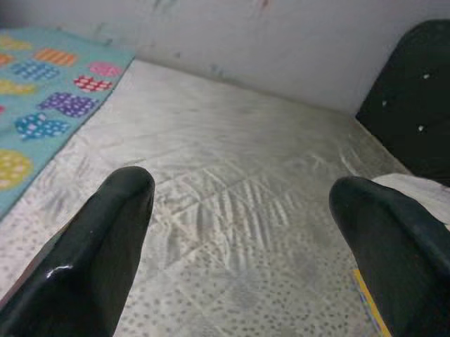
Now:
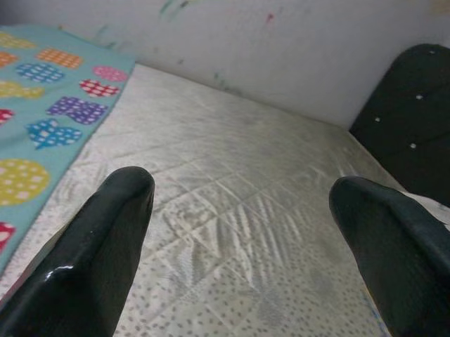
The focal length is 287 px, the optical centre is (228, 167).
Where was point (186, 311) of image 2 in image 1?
[155, 291]
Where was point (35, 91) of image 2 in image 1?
[28, 88]
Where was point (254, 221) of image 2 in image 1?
[239, 206]
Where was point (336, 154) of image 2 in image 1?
[338, 140]
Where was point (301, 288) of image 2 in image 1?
[281, 271]
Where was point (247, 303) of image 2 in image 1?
[221, 285]
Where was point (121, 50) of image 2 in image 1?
[118, 47]
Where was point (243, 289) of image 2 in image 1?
[218, 272]
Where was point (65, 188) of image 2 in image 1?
[47, 176]
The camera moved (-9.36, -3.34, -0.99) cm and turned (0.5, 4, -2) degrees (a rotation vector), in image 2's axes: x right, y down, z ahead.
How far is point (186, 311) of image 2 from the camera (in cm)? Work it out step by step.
In image 1: (155, 291)
Lens distortion: small
Corrected for the turn = (155, 291) rotated by (-0.5, -4, 2) degrees = (128, 294)
Shift in x = 128 - 186 = -58 px
Pixels from centre = 128 - 228 = -100 px
Depth = (focal length * move right - pixels from centre * move ahead) / shift = (287 * (-9.36) - (-100) * (-0.99)) / (-58) = (-2686.32 - 99) / (-58) = -2785.32 / (-58) = 48.0 cm
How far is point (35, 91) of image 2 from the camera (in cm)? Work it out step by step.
In image 1: (28, 88)
Lens distortion: small
Corrected for the turn = (28, 88) rotated by (-0.5, -4, 2) degrees = (0, 79)
Shift in x = 0 - 35 = -35 px
Pixels from centre = 0 - 228 = -228 px
Depth = (focal length * move right - pixels from centre * move ahead) / shift = (287 * (-9.36) - (-228) * (-0.99)) / (-35) = (-2686.32 - 225.72) / (-35) = -2912.04 / (-35) = 83.2 cm
